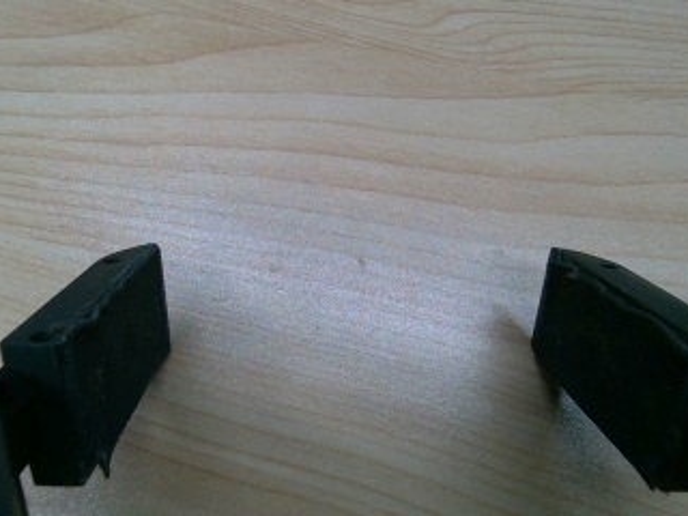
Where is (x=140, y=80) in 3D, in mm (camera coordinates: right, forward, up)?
(-60, 132, 52)

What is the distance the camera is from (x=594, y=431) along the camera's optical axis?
0.096 metres

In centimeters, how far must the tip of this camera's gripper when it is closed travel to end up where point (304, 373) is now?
2.4

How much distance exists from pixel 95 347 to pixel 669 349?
78mm

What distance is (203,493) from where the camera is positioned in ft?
0.283

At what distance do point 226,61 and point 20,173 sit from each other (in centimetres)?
6.5

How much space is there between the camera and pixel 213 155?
4.80 inches

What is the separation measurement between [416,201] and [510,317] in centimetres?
3.6

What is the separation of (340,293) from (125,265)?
47mm

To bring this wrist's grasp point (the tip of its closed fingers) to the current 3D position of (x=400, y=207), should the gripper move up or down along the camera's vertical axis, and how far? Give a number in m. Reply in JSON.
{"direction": "up", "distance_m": 0.021}

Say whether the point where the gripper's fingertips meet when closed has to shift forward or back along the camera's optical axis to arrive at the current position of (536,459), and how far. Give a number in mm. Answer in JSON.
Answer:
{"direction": "back", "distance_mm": 19}

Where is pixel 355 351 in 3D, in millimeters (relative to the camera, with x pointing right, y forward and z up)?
(2, 101, -20)

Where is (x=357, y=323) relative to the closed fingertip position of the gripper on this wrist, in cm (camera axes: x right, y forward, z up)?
(0.2, -0.9, -0.6)

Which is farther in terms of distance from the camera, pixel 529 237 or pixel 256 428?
pixel 529 237

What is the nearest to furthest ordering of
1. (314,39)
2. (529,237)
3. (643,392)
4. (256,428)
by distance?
(643,392), (256,428), (529,237), (314,39)

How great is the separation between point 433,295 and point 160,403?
0.063 meters

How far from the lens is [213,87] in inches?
5.23

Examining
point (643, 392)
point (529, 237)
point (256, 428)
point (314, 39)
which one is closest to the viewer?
point (643, 392)

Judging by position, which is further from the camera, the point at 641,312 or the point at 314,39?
the point at 314,39

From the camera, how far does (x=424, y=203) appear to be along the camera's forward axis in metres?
0.119

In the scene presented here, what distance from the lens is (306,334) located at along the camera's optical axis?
0.334 feet

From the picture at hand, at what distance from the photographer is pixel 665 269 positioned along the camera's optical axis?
114 millimetres

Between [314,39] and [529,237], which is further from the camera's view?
[314,39]

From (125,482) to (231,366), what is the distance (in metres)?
0.029

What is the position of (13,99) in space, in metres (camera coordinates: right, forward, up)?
(-0.094, 0.127, 0.045)

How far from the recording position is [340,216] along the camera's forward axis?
11.6 cm

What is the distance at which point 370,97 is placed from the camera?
134 millimetres
